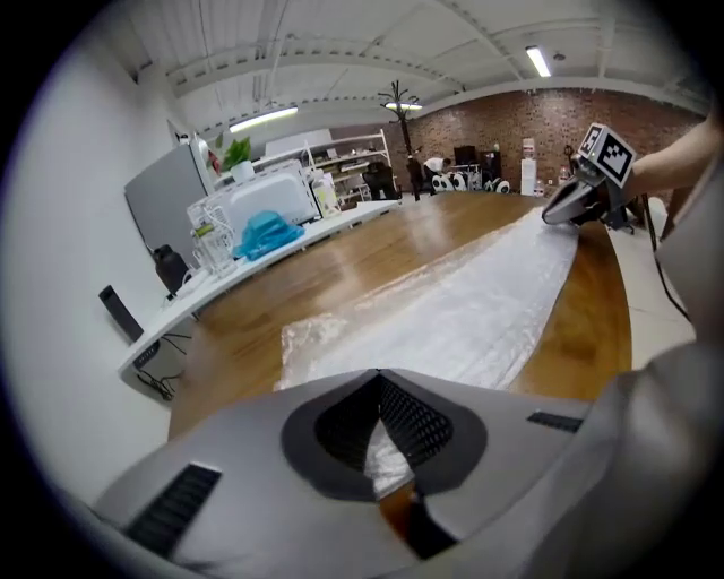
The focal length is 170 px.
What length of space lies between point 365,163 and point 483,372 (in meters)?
4.41

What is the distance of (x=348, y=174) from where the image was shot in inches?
128.91

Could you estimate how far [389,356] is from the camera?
14.1cm

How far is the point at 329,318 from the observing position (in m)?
0.20

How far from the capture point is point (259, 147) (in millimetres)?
2762

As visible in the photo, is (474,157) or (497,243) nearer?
(497,243)

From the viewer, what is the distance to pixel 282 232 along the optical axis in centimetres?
51.6

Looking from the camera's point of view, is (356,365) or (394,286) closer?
(356,365)

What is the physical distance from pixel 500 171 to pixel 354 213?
4.69 m

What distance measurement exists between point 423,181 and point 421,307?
208.22 inches

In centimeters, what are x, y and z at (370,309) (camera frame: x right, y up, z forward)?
(-0.5, -2.9, 19.6)

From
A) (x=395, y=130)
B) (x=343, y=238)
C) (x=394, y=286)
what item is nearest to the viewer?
(x=394, y=286)

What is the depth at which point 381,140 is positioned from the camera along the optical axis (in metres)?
3.46

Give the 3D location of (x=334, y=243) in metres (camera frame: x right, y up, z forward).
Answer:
(-0.105, 0.106, 0.430)

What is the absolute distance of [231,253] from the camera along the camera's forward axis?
42.2cm

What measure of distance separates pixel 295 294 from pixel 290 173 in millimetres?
534

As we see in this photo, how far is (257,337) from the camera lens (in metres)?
0.20
